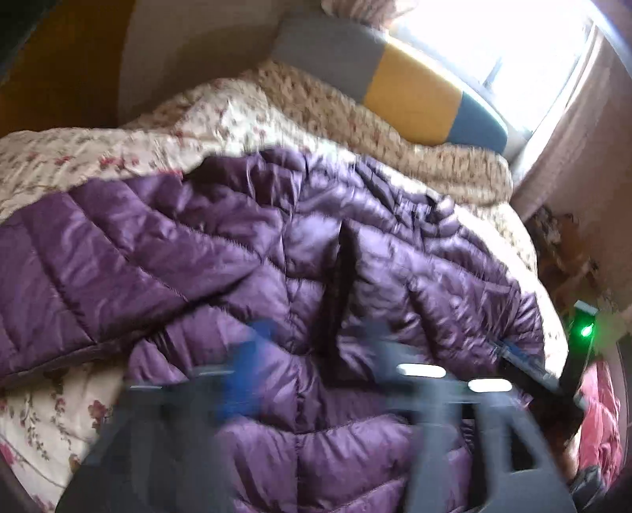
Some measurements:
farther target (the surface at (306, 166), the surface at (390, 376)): The surface at (306, 166)
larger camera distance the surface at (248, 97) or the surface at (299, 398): The surface at (248, 97)
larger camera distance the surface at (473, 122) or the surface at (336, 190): The surface at (473, 122)
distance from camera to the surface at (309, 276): 17.8 centimetres
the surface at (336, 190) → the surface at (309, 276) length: 9.9 centimetres
